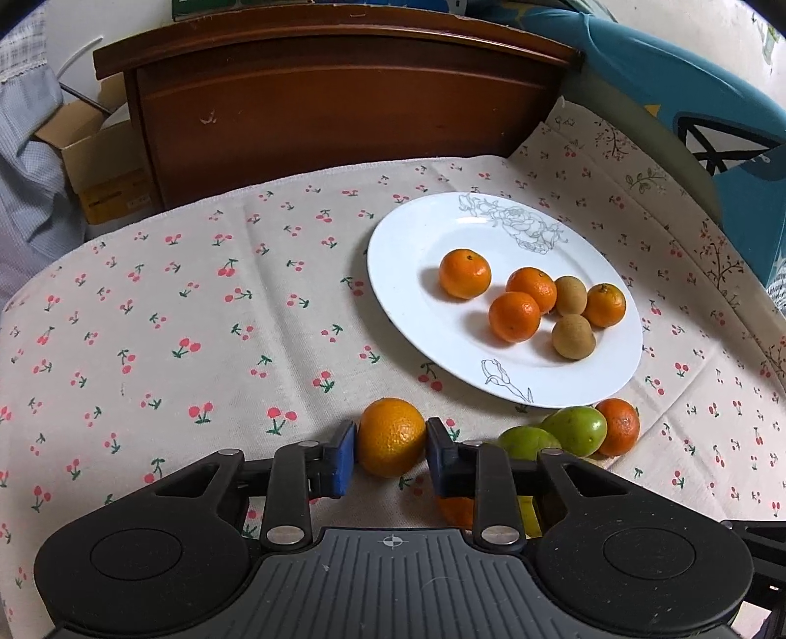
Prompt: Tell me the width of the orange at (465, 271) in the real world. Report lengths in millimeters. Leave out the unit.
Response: 32

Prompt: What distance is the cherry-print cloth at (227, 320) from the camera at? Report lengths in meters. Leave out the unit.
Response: 0.202

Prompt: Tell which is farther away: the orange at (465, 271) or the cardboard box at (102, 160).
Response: cardboard box

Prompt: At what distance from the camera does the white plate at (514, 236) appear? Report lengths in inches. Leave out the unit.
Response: 11.2

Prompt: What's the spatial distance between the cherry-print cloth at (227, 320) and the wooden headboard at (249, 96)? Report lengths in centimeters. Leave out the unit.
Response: 20.4

